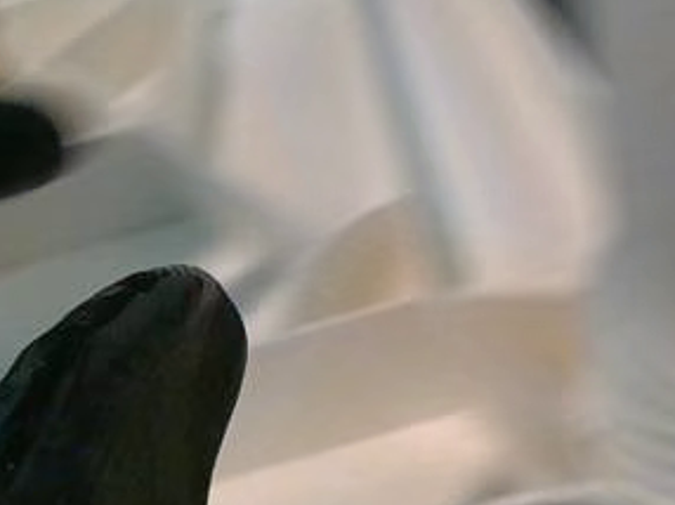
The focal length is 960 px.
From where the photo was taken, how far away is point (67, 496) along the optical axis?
0.07m

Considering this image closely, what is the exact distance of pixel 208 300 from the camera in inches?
3.97

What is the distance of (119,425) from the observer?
0.254 ft

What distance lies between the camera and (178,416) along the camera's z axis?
8.9cm
